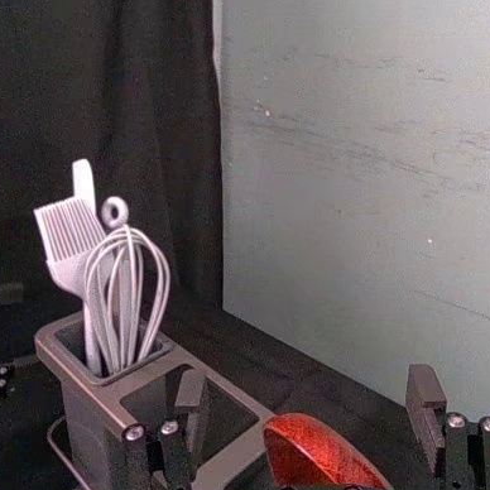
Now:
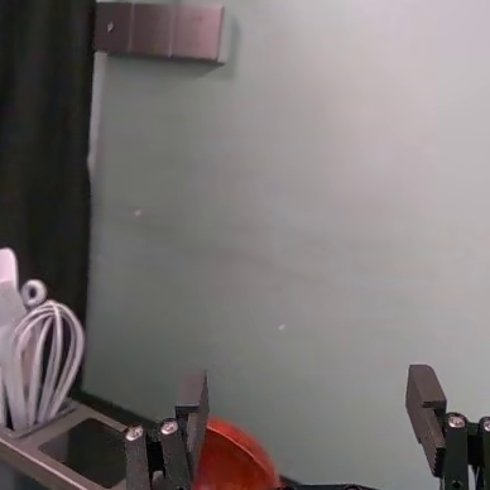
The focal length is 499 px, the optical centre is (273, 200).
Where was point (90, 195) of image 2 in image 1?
[217, 95]
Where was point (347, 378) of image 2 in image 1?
out of view
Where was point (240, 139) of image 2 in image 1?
[381, 16]
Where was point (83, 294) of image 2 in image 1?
[219, 204]
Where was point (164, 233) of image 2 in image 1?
[296, 134]
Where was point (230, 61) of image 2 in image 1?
out of view
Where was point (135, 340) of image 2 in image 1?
[272, 247]
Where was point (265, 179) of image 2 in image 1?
[413, 65]
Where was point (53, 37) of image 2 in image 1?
out of view
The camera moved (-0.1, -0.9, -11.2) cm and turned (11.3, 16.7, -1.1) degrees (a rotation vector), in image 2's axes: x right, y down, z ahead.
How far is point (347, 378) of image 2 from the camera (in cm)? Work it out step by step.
Match in image 1: out of view, so can't triangulate
Estimated depth ~ 83.0 cm
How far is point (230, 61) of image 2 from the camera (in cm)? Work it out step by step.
Match in image 1: out of view, so can't triangulate
Estimated depth ~ 85.8 cm
